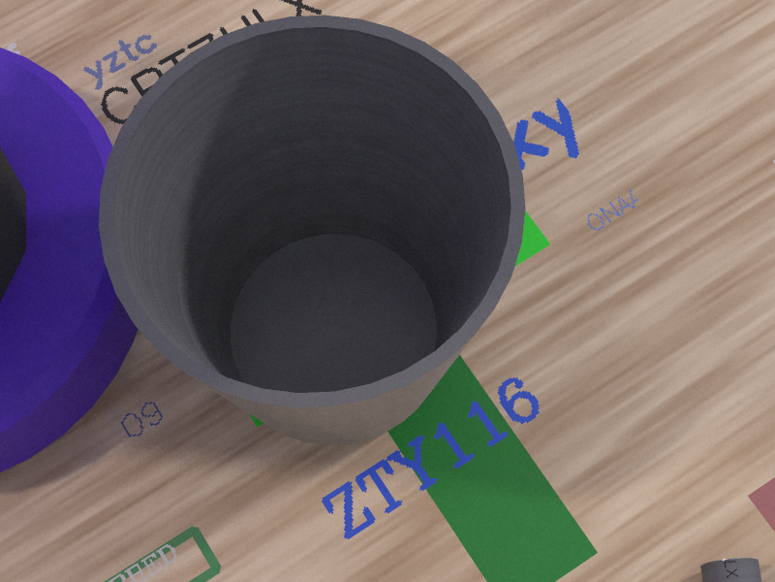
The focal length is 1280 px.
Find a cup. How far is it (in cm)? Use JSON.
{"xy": [313, 221], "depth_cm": 35.0}
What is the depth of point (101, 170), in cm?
33.1
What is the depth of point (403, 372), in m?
0.253
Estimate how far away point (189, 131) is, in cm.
29.1
